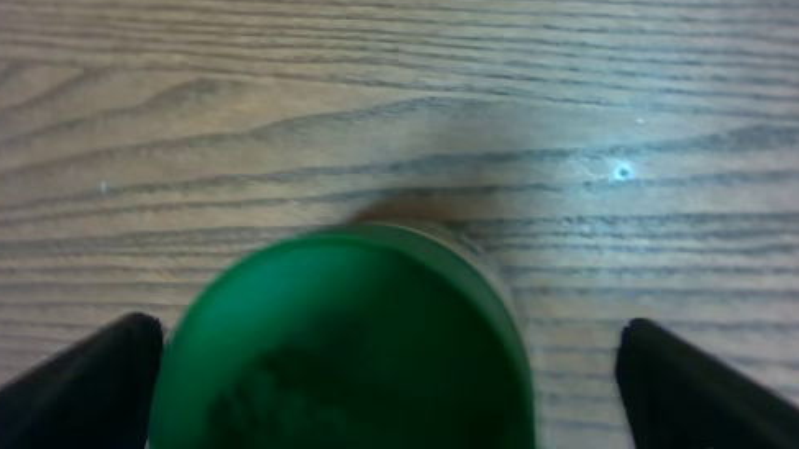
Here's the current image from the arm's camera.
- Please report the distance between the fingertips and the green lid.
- 1.7 centimetres
